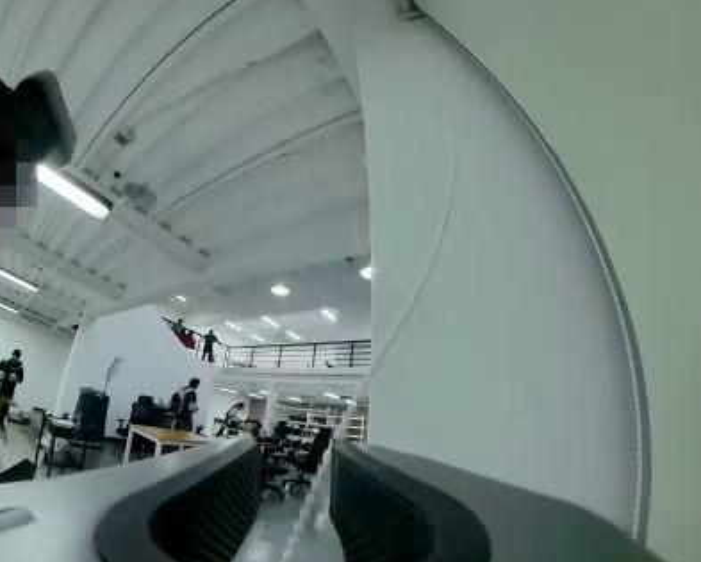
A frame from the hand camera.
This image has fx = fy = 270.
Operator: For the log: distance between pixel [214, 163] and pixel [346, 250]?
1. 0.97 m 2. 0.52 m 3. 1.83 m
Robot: 1
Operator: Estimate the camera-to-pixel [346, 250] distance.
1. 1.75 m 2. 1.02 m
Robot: 1
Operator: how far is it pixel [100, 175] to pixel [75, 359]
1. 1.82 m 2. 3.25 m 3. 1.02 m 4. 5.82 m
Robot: 2
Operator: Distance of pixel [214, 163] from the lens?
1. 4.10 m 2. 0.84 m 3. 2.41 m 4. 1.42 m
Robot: 4
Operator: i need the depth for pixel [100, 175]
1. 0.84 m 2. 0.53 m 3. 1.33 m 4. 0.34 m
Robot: 3
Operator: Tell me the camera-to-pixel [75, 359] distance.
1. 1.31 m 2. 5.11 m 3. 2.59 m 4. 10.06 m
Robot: 3
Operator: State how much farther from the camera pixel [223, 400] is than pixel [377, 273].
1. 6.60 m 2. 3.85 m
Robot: 2
